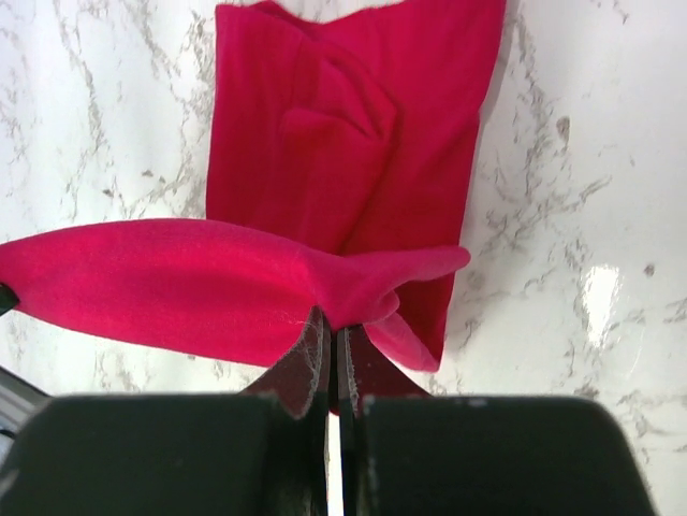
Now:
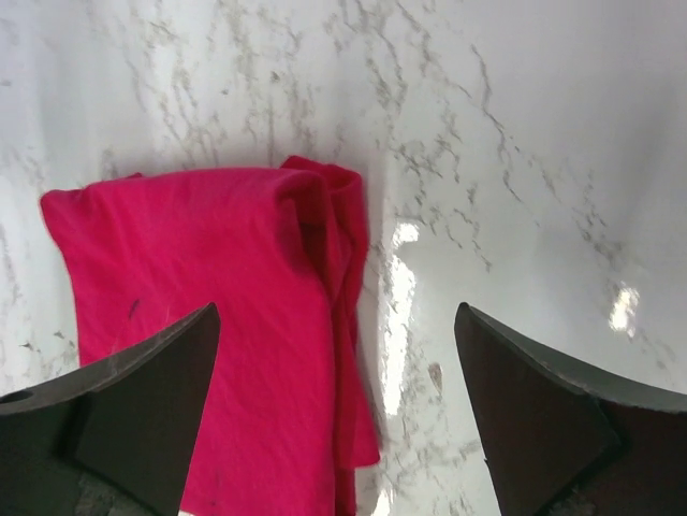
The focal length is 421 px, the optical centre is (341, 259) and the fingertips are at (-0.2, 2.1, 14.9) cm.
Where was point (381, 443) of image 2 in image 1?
[502, 205]
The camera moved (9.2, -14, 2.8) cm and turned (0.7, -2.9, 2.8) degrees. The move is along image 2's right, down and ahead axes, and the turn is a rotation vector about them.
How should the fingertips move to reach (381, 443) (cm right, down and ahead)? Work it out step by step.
Match in image 1: (502, 205)
Lens distortion: small
Without the rotation = (502, 205) rotated by (-0.7, 2.9, -2.8) degrees = (524, 201)
Disparity in y = 201 - 443 = -242 px
Pixels from centre = 201 - 259 = -58 px
Depth = (focal length * move down - pixels from centre * move ahead) / disparity = (421 * (-14) - (-58) * 2.8) / (-242) = (-5894 - (-162.4)) / (-242) = -5731.6 / (-242) = 23.7 cm
Right of the camera = (x - centre x) * depth / focal length = (381 - 341) * 23.7 / 421 = 2.3 cm
Down from the camera = (y - centre y) * depth / focal length = (443 - 259) * 23.7 / 421 = 10.4 cm
Offset = (right, down, depth) - fingertips = (2.3, 10.4, 23.7) - (-0.2, 2.1, 14.9) = (2.5, 8.3, 8.8) cm
Would closing now pinch that exact spot? no
